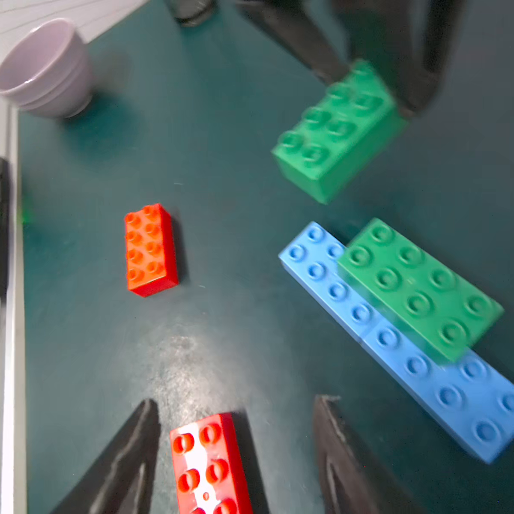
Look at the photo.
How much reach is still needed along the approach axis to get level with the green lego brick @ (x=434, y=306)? 0.048 m.
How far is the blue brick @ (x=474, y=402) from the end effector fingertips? About 0.117 m.
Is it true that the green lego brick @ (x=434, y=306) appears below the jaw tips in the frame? No.
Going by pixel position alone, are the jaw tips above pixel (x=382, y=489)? Yes.
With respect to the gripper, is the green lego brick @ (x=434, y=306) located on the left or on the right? Right, I think.
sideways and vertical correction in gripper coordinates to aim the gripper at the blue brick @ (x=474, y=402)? Move the gripper 0.112 m right and 0.026 m down.
